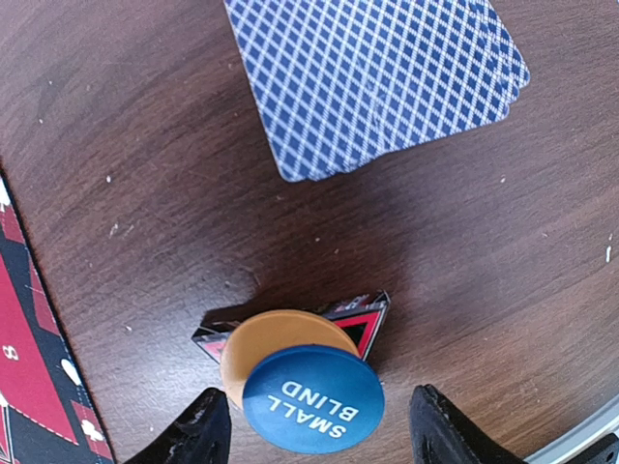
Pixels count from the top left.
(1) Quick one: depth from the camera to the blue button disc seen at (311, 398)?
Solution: Approximately 8.8 cm.
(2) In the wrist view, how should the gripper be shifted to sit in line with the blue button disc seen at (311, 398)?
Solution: Left: 0.2 cm, up: 0.6 cm.
